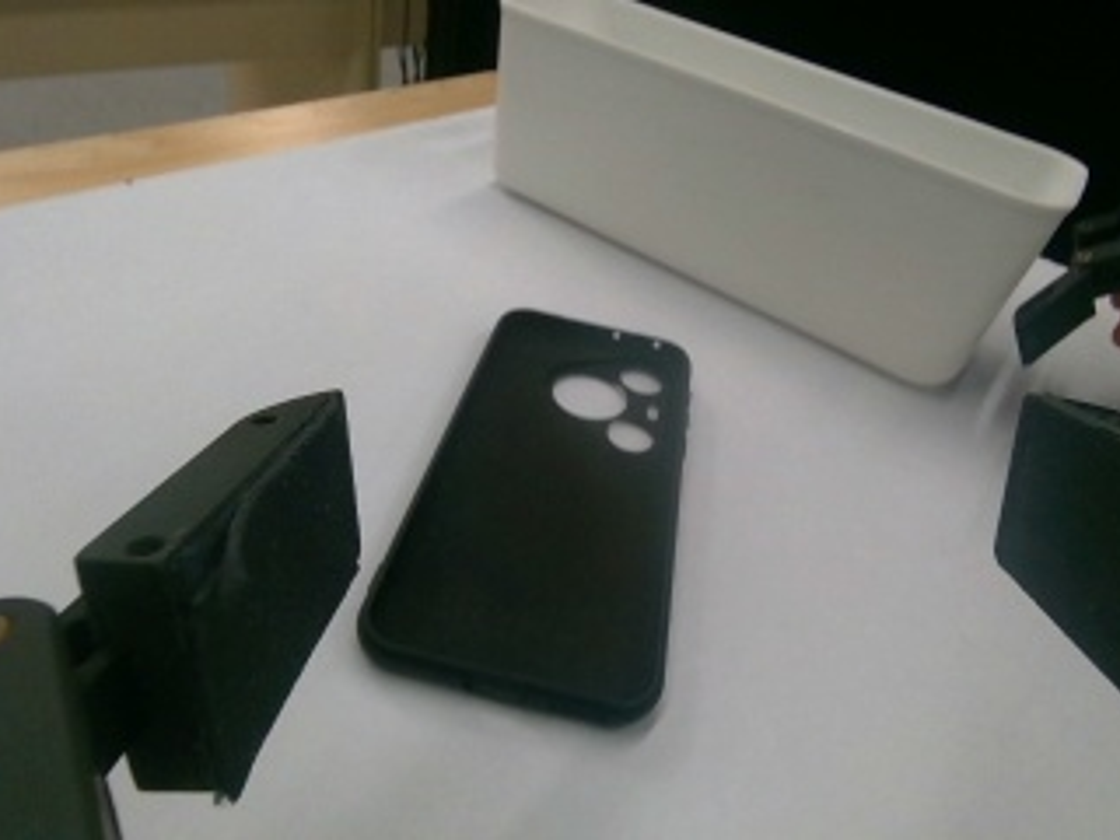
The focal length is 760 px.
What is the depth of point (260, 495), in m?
0.08
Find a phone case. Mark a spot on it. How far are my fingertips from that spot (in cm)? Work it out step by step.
Where the fingertips would meet: pixel (667, 463), depth ≈ 11.2 cm
Phone case: pixel (519, 603), depth ≈ 20.9 cm
Forward = object depth - fingertip depth = 20.9 - 11.2 = 9.7 cm
Right of the fingertips ≈ -3.1 cm
Down from the fingertips ≈ 4.4 cm
Straight-line distance = sqrt(forward^2 + right^2 + down^2) = sqrt(9.7^2 + (-3.1)^2 + 4.4^2) = 11.1 cm
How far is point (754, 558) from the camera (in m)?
0.24
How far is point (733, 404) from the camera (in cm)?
30.5
